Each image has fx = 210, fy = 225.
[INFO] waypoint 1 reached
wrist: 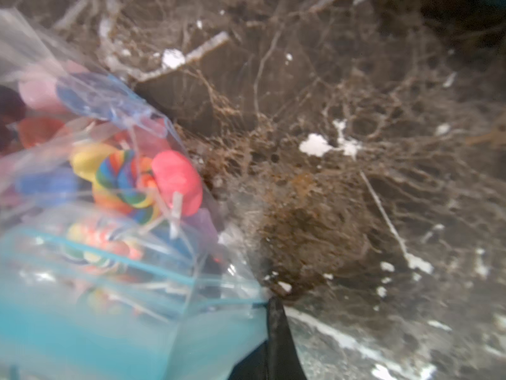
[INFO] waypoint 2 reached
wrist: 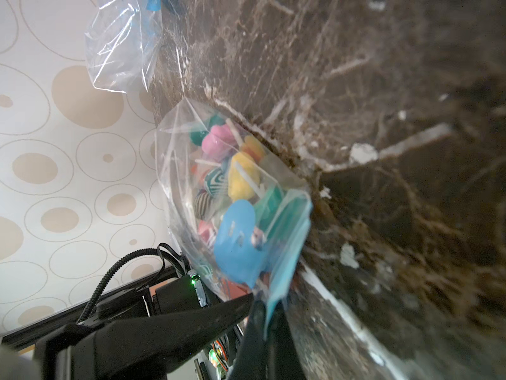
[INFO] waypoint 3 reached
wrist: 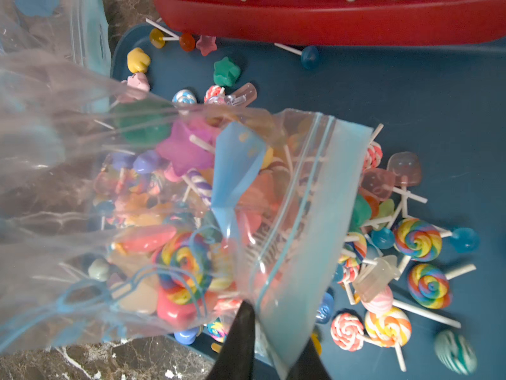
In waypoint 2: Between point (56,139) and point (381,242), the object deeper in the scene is point (56,139).
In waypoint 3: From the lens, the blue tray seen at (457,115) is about 0.13 m away.
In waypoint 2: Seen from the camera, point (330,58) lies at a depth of 0.07 m.
